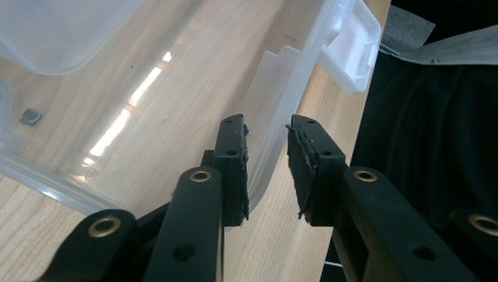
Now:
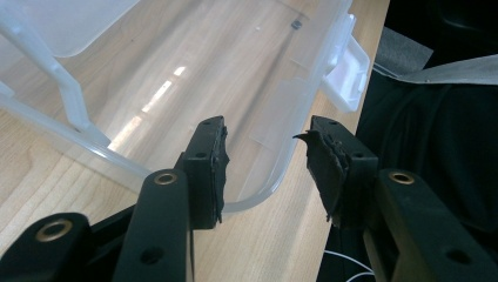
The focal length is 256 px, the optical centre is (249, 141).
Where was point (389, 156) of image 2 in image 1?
[400, 144]
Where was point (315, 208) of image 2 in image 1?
hidden
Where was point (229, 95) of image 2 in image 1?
[212, 76]
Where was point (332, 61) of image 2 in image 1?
[336, 26]
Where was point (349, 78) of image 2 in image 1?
[355, 50]
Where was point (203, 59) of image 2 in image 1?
[181, 33]
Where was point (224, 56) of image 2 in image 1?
[206, 30]
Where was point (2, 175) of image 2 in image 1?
out of view
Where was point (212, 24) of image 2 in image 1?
out of view
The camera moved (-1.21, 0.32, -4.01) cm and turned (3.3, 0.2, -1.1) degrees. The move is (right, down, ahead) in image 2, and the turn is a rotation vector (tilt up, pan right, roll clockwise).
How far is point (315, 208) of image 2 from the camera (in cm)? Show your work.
In image 1: hidden, so can't triangulate
Depth ≈ 23.8 cm
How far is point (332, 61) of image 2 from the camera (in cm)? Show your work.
In image 1: (336, 26)
Lens distortion: small
Without the rotation = (336, 26) rotated by (-3.3, -0.2, 1.1) degrees = (335, 45)
Shift in y = 45 − 61 = -16 px
Pixels from centre = 45 − 141 = -96 px
Depth = (focal length × move down − pixels from centre × move ahead) / shift = (256 × 0.32 − (-96) × (-4.01)) / (-16) = (81.92 − 384.96) / (-16) = -303.04 / (-16) = 18.9 cm
